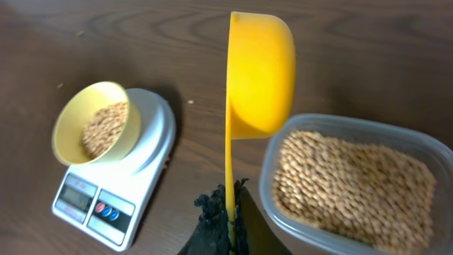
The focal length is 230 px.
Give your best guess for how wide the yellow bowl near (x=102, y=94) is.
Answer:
4.8 inches
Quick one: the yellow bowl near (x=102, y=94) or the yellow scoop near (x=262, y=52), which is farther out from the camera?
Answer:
The yellow bowl
